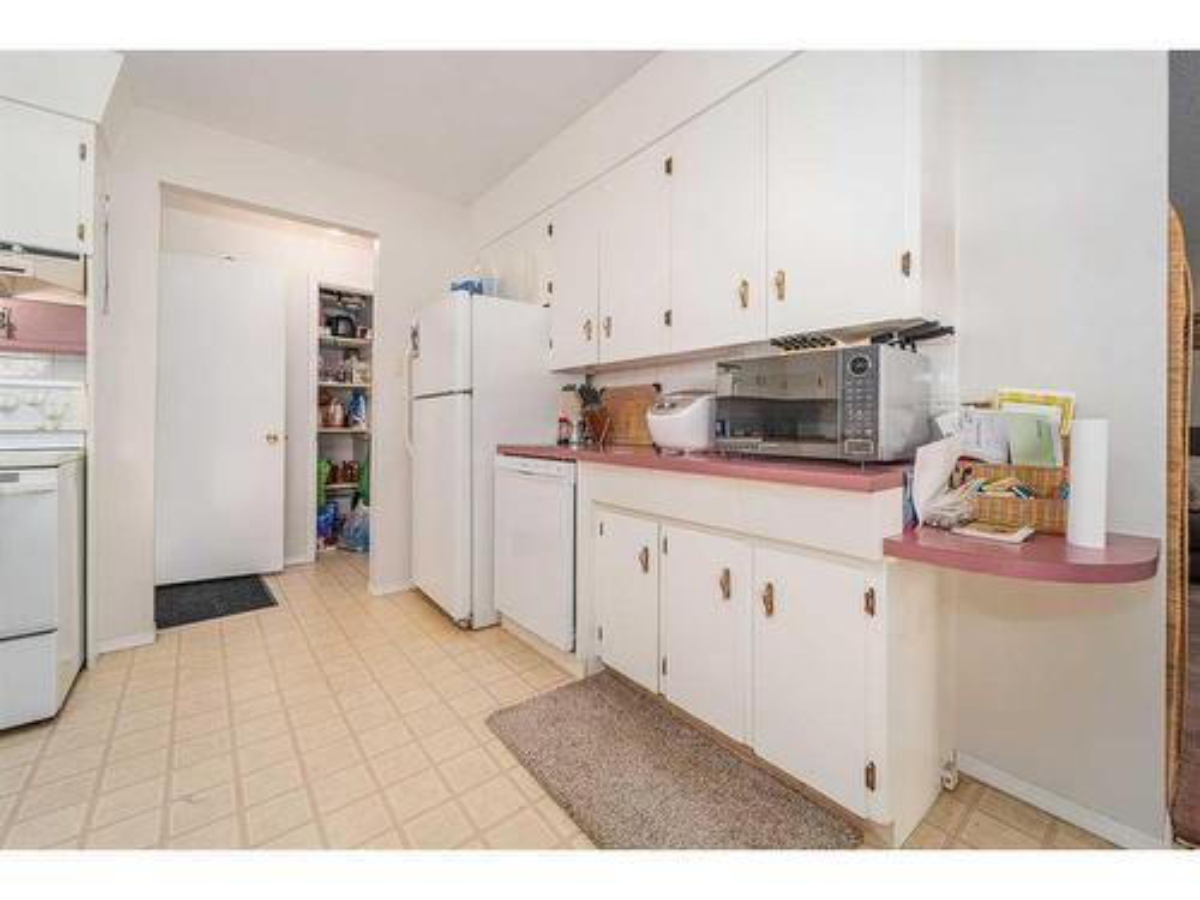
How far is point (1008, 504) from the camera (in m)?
1.24
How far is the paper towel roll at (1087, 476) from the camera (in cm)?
108.2
